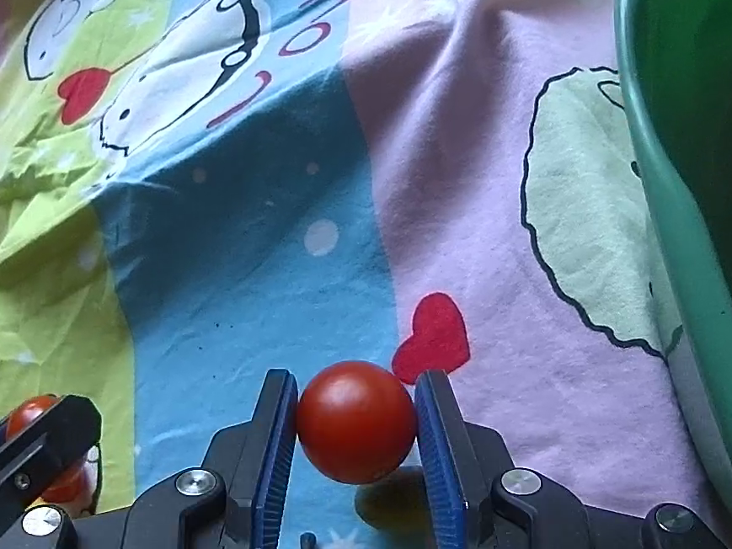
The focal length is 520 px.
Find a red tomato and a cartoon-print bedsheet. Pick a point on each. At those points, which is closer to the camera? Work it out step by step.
Red tomato: at (356, 413), depth ~ 10.8 cm
Cartoon-print bedsheet: at (253, 11), depth ~ 22.0 cm
Depths: 10.8 < 22.0
Answer: red tomato
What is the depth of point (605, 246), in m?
0.104
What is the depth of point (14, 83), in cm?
35.5
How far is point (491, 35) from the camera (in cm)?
13.8
